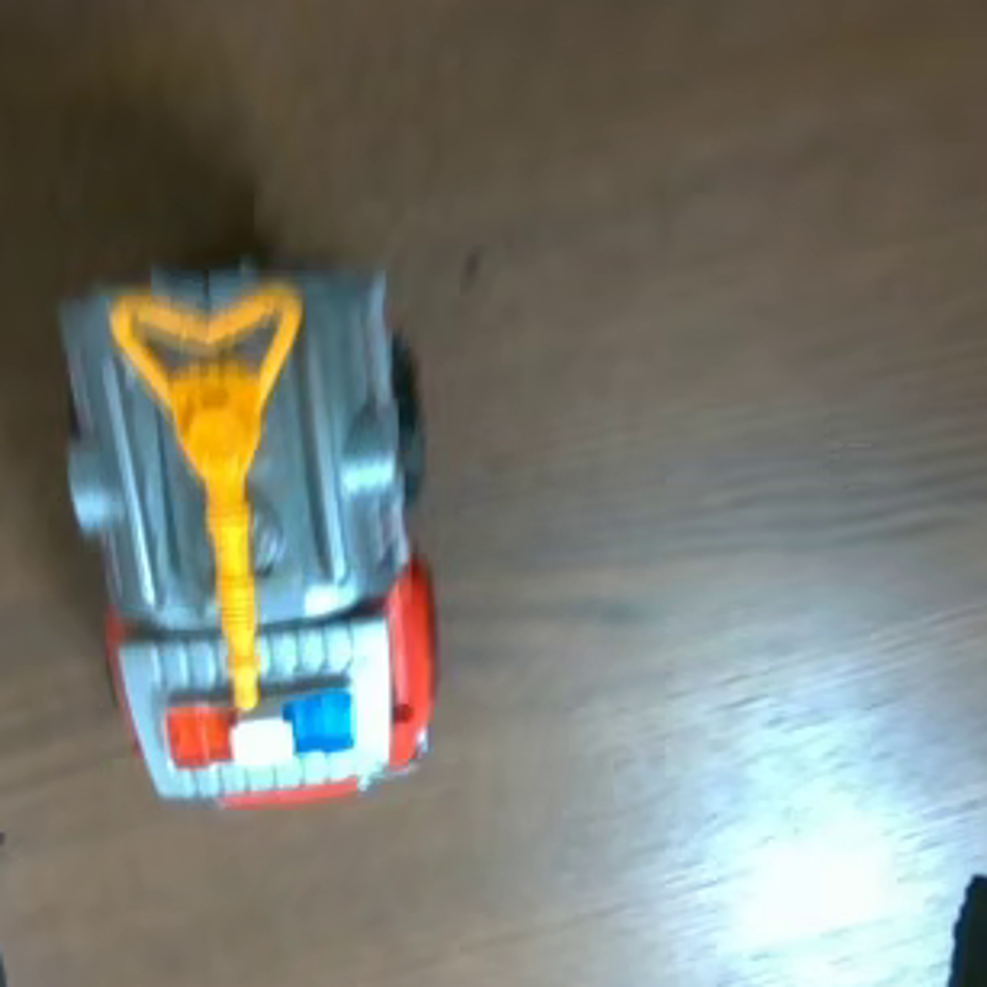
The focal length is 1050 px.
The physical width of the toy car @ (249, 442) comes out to 4.6 centimetres.
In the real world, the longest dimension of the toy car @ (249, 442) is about 8.1 centimetres.
